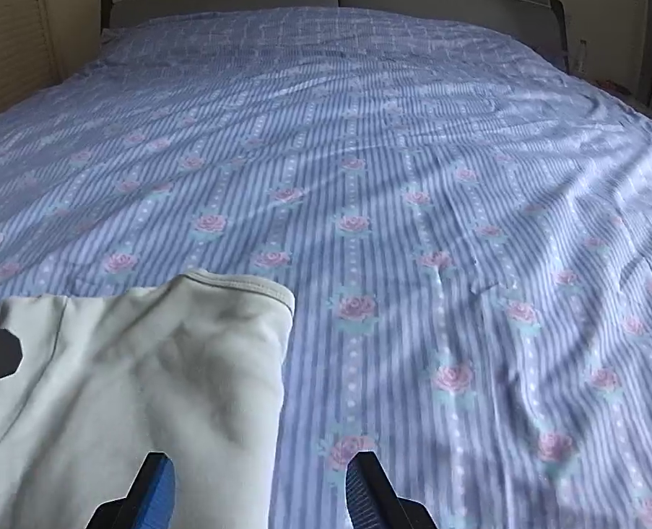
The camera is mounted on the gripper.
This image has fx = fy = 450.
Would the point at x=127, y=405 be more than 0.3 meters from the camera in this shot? no
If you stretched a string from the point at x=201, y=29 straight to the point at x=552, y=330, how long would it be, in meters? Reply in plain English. The point at x=552, y=330 lies at a distance from the point at x=201, y=29 of about 1.317 meters.
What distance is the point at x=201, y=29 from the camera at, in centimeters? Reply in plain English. Seen from the camera, the point at x=201, y=29 lies at a depth of 119.6 centimeters.
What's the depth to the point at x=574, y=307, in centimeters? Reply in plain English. The estimated depth of the point at x=574, y=307 from the camera is 26.3 centimeters.
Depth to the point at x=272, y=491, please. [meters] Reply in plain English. The point at x=272, y=491 has a depth from the camera of 0.167 meters.
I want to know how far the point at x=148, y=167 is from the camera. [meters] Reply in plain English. The camera is separated from the point at x=148, y=167 by 0.407 meters.
